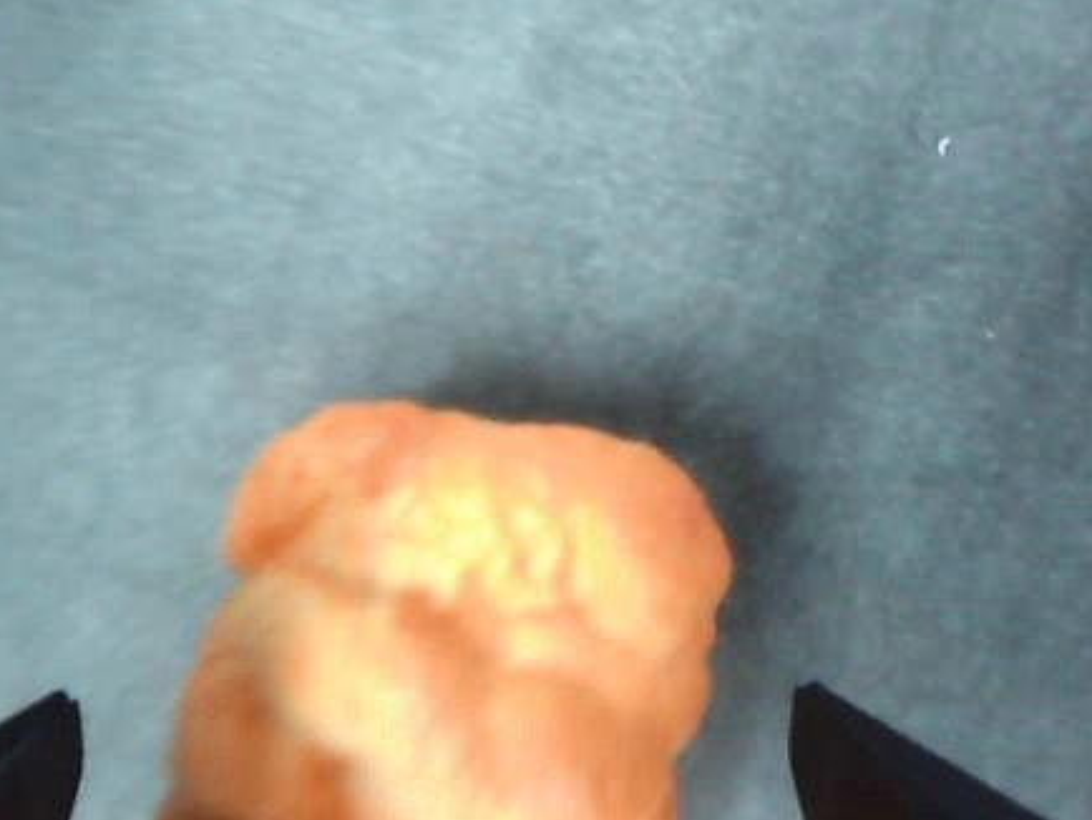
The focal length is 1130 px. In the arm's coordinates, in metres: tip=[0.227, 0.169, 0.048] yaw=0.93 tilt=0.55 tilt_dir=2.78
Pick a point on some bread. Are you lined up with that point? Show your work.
Bread: pixel (451, 682)
Going straight down, the gripper lands at: (444, 726)
Offset right in the picture: about 0.004 m
Offset up in the picture: about 0.005 m
Picture right, in the arm's axes = (cos(yaw), sin(yaw)) = (cos(0.93), sin(0.93)) = (0.598, 0.802)
Picture up, in the arm's axes = (-sin(yaw), cos(yaw)) = (-0.802, 0.598)
Move = offset right * picture right + offset up * picture up = 0.004 * (0.598, 0.802) + 0.005 * (-0.802, 0.598) = (-0.002, 0.006) m
Goal = tip + move = (0.227, 0.169) + (-0.002, 0.006) = (0.225, 0.175) m
Length of the move = sqrt((-0.002)^2 + 0.006^2) = 0.006 m
Lined up (within 0.02 m)? 0.006 < 0.02, so yes
